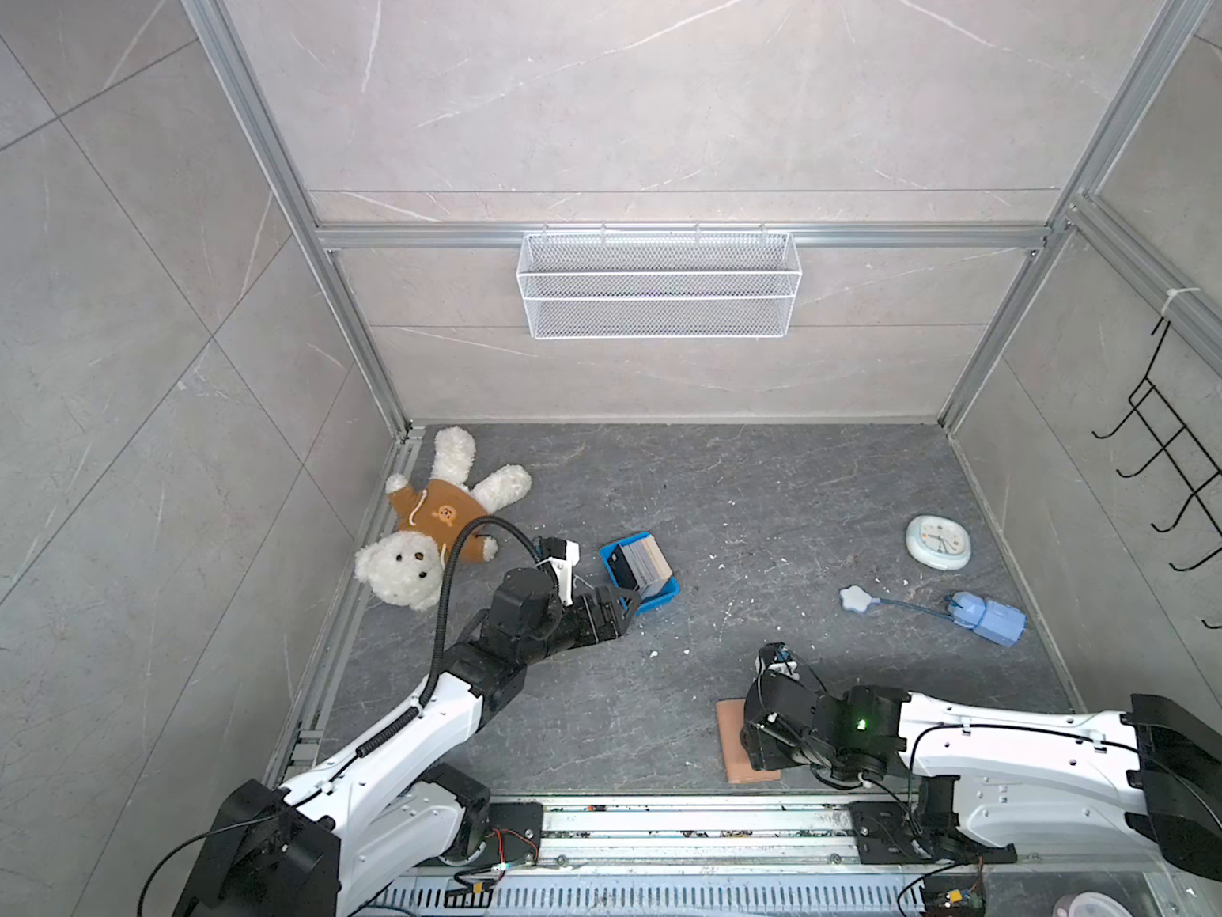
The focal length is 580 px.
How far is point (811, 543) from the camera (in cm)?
104.3
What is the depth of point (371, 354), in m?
1.104
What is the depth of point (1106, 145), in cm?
83.1
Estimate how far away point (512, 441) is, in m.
1.203
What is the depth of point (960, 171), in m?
0.878
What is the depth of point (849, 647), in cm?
92.1
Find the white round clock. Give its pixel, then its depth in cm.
(943, 544), 100.5 cm
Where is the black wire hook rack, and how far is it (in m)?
(1178, 444), 0.743 m
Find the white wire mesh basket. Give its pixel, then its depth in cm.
(629, 291), 102.5 cm
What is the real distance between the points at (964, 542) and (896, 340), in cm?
39.5
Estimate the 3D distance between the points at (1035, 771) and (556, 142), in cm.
93.3
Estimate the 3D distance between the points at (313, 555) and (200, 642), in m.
0.227
